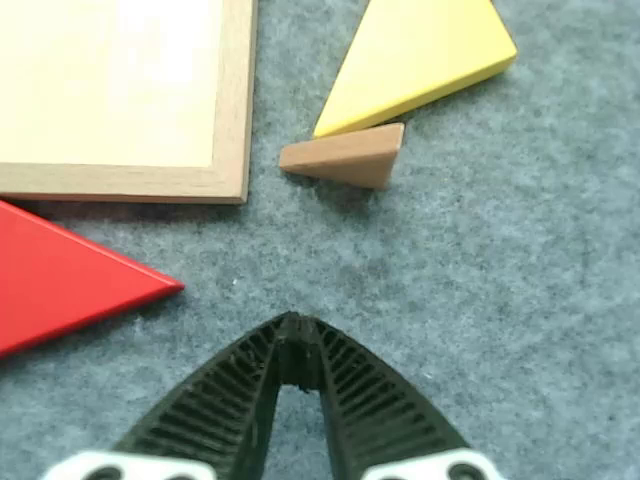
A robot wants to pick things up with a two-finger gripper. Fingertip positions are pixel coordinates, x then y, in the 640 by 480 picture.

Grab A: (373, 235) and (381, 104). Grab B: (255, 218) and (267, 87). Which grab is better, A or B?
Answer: A

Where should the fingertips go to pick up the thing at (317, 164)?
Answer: [[321, 212], [343, 112]]

